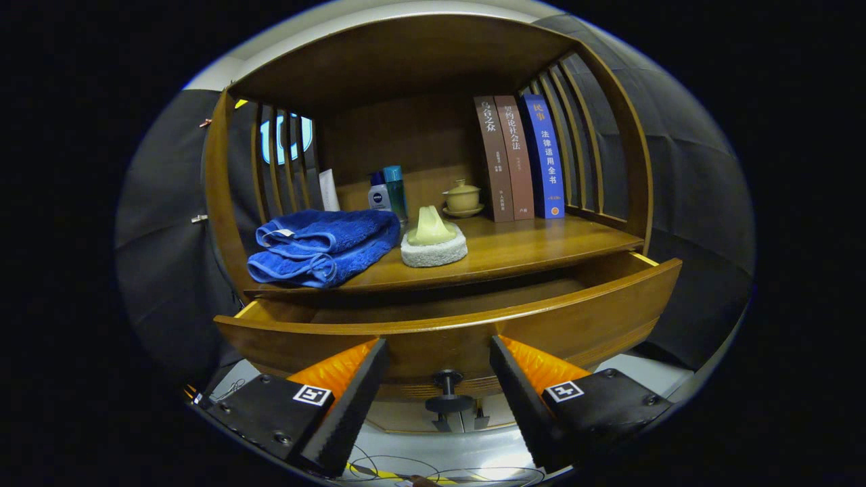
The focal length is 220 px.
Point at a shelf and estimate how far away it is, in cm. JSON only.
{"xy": [514, 253], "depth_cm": 22.4}
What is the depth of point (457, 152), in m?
0.465
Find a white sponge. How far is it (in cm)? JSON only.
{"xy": [434, 251], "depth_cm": 21.8}
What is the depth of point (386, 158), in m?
0.470
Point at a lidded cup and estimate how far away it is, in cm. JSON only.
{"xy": [463, 198], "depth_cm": 41.1}
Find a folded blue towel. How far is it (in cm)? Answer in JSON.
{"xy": [321, 247], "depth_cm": 22.1}
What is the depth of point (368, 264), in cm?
24.3
